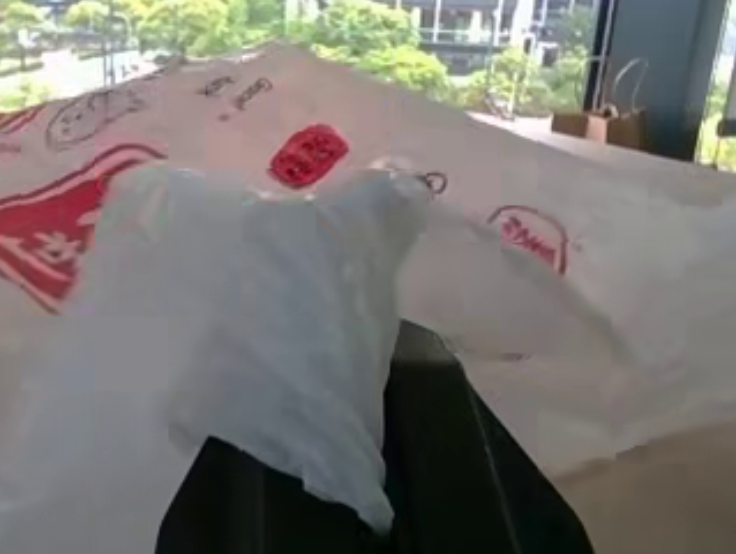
Seen from the camera, the spot at (88, 137) lies at a depth of 232 mm.
In the depth comparison of the spot at (301, 462) and the spot at (123, 107), the closer one is the spot at (301, 462).
Along the camera's viewing axis, the spot at (282, 345) is 71 mm out.
The spot at (301, 462) and the spot at (123, 107) are 198 mm apart.
The distance from the camera to the spot at (427, 525) is 63 mm.
